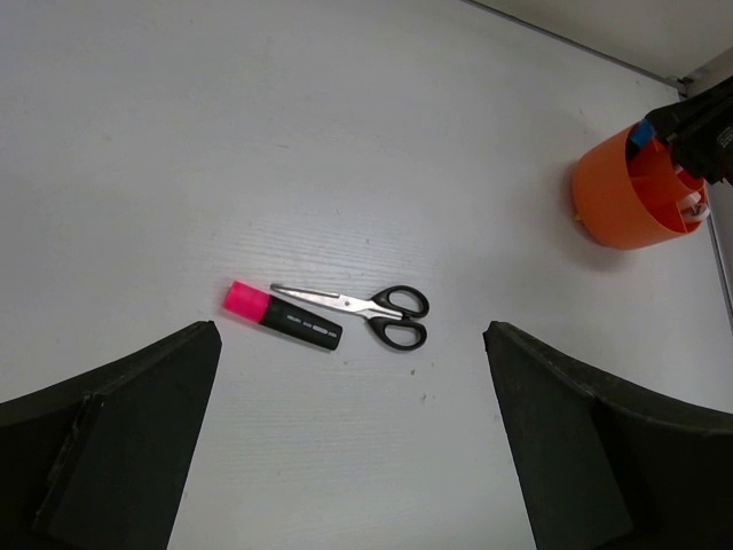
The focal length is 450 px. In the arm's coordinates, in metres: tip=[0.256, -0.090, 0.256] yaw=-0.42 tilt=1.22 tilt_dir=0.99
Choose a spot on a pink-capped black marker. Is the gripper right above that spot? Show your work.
Pink-capped black marker: pixel (253, 304)
Going straight down, the gripper lands at: (240, 383)
Error right in the picture ~ 0.003 m
Error up in the picture ~ 0.063 m
Picture right, in the arm's axes = (cos(yaw), sin(yaw)) = (cos(-0.42), sin(-0.42)) = (0.913, -0.408)
Picture up, in the arm's axes = (-sin(yaw), cos(yaw)) = (0.408, 0.913)
Move = error right * picture right + error up * picture up = 0.003 * (0.913, -0.408) + 0.063 * (0.408, 0.913) = (0.028, 0.056) m
New position = tip + move = (0.256, -0.090) + (0.028, 0.056) = (0.284, -0.034) m
Distance to move = sqrt(0.028**2 + 0.056**2) = 0.063 m
Lined up (within 0.02 m)? 0.063 >= 0.02, so no
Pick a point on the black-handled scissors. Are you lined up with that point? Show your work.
Black-handled scissors: pixel (383, 314)
Going straight down, the gripper lands at: (240, 383)
Error right in the picture ~ 0.127 m
Error up in the picture ~ 0.068 m
Picture right, in the arm's axes = (cos(yaw), sin(yaw)) = (cos(-0.42), sin(-0.42)) = (0.913, -0.408)
Picture up, in the arm's axes = (-sin(yaw), cos(yaw)) = (0.408, 0.913)
Move = error right * picture right + error up * picture up = 0.127 * (0.913, -0.408) + 0.068 * (0.408, 0.913) = (0.144, 0.010) m
New position = tip + move = (0.256, -0.090) + (0.144, 0.010) = (0.400, -0.080) m
Distance to move = sqrt(0.144**2 + 0.010**2) = 0.144 m
Lined up (within 0.02 m)? 0.144 >= 0.02, so no
